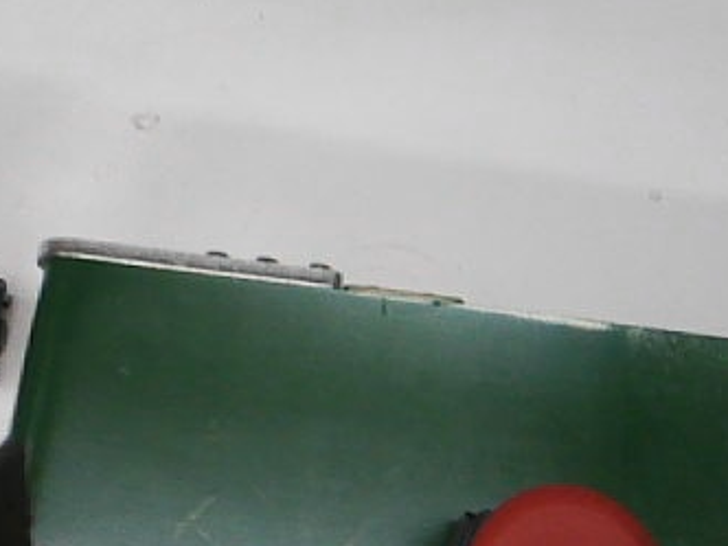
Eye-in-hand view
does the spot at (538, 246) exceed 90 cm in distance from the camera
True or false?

False

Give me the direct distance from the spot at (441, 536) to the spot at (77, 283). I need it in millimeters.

Just about 113 mm.

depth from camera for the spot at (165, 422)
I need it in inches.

It's about 10.7 in away.

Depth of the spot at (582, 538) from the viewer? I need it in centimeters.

It's about 18.7 cm away.

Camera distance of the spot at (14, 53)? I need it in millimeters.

The spot at (14, 53) sits about 378 mm away.

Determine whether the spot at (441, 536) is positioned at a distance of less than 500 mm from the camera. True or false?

True

